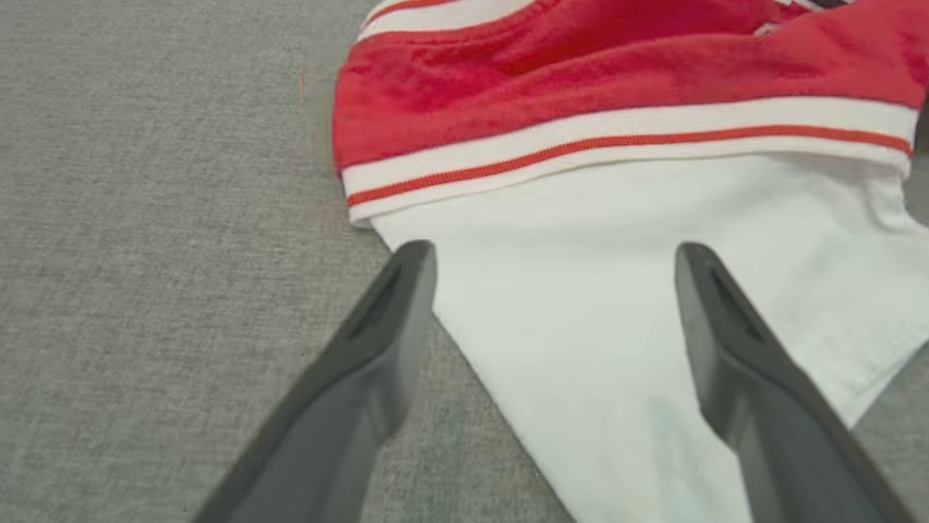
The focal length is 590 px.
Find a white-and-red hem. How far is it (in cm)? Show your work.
Location: (811, 124)
Edges: (343, 179), (915, 130)
Size in pixels = sqrt((915 - 343)^2 + (179 - 130)^2) = 574 px
Physical size: about 16.0 cm
Depth = focal length * physical size / size in pixels = 590 * 16.0 / 574 = 16.4 cm
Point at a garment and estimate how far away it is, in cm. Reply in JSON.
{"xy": [638, 85], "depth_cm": 17.5}
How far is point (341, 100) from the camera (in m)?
0.183
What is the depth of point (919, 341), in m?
0.151
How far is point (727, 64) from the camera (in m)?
0.173
